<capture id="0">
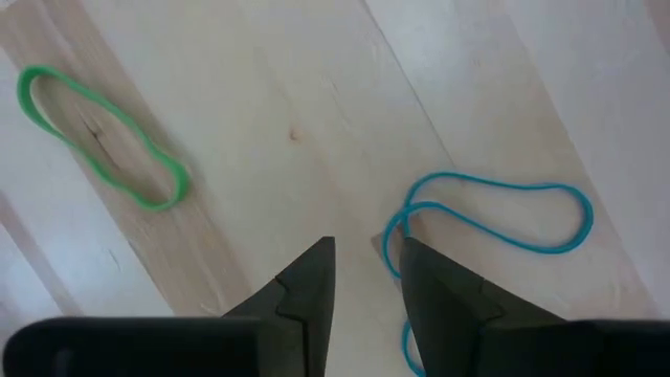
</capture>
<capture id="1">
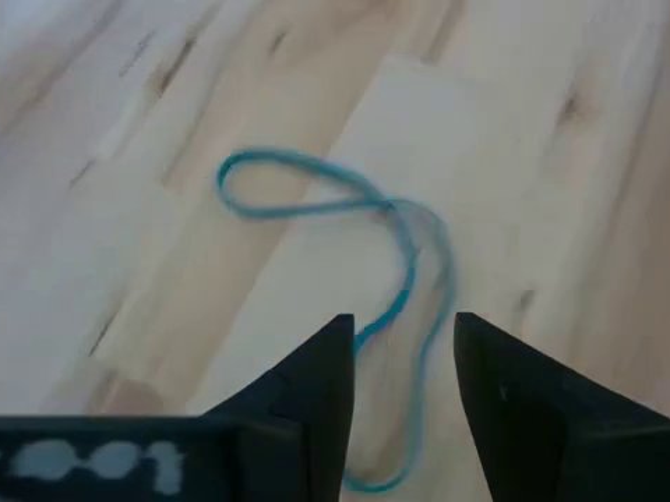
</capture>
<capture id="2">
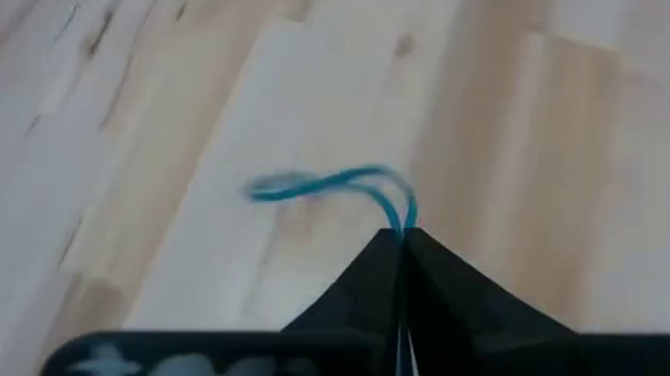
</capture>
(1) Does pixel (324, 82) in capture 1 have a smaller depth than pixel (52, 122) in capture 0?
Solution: nope
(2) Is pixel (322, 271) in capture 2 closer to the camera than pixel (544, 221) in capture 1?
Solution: nope
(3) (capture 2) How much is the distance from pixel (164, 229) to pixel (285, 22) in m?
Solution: 0.119 m
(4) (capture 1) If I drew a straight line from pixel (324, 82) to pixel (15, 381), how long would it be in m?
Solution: 0.151 m
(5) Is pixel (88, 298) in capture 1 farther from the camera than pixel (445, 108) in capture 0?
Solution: yep
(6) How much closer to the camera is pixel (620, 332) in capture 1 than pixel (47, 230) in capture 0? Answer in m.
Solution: 0.023 m
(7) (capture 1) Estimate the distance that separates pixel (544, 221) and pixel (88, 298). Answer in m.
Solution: 0.157 m
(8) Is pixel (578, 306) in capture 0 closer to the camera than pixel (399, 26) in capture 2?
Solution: yep
